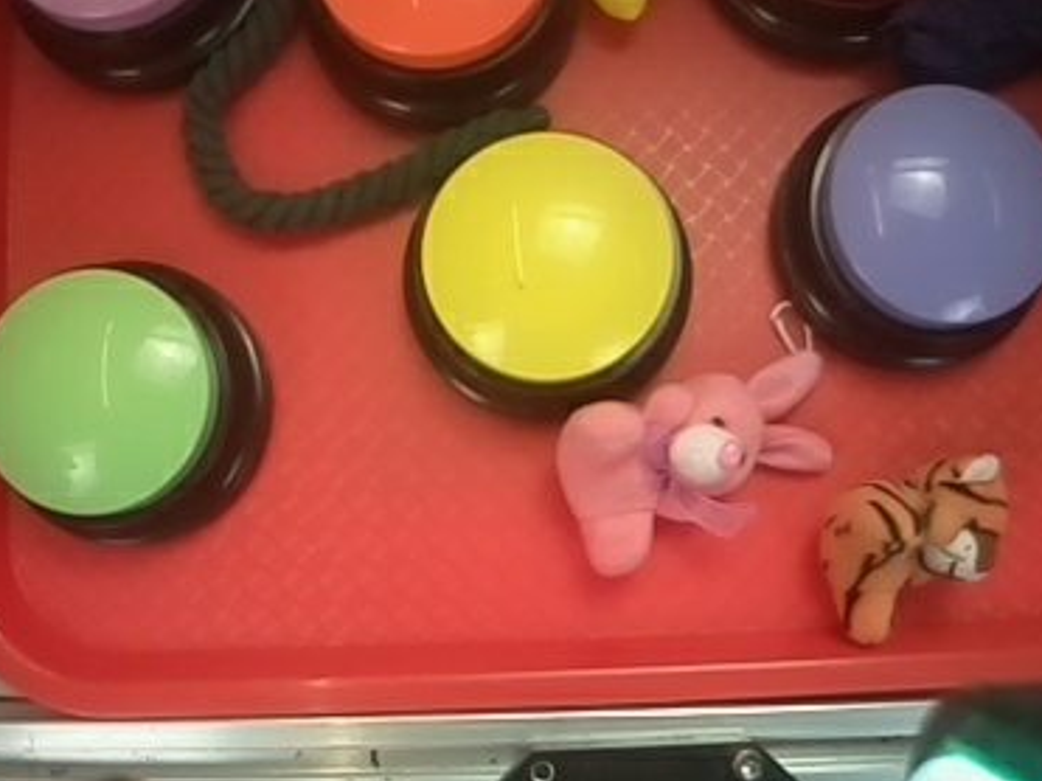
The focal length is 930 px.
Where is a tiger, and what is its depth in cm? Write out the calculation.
Pixel: (888, 535)
Opposite edges: (825, 577), (1003, 524)
Apparent size = √((1003 - 825)² + (577 - 524)²) = 186 px
True size ≈ 5.3 cm
Distance = focal length × true size / apparent size = 930 × 5.3 / 186 = 26.5 cm
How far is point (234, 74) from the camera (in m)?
0.283
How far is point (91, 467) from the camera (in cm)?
26.0
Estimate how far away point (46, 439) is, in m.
0.259
